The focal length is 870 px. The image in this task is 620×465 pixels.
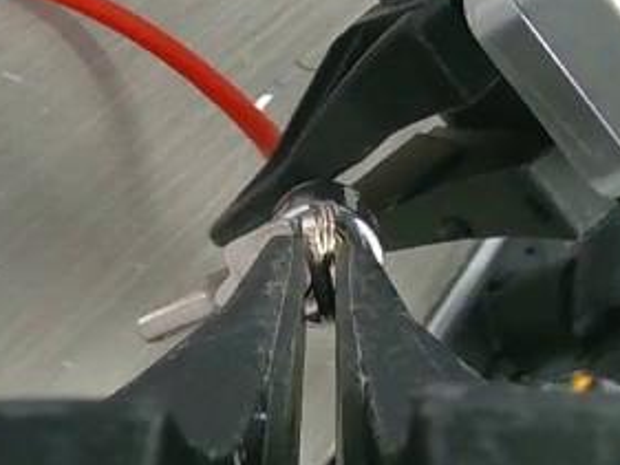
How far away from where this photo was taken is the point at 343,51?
256 millimetres

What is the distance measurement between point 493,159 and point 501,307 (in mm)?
317

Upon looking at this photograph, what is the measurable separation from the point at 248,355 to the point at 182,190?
345 mm

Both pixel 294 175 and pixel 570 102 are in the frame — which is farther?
pixel 294 175

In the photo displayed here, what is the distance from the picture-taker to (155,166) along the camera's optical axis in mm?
428

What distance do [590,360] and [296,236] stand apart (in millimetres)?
331

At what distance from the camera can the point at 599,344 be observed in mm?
428

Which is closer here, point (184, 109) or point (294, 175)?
point (294, 175)

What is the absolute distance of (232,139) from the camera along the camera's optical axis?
0.459 m

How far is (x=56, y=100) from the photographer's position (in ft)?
1.334

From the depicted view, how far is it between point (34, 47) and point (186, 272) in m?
0.130

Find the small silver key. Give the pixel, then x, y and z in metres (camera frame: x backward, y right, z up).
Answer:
(323, 223), at (-0.162, 0.003, 0.002)

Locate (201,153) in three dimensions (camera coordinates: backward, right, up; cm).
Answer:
(-44.5, -5.5, 4.1)

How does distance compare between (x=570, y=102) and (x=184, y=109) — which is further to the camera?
(x=184, y=109)

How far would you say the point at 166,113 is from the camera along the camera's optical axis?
1.441 ft

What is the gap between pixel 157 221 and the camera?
420 millimetres

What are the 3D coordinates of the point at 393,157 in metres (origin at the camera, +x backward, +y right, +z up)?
(-0.242, 0.024, 0.021)

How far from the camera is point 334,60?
0.856ft
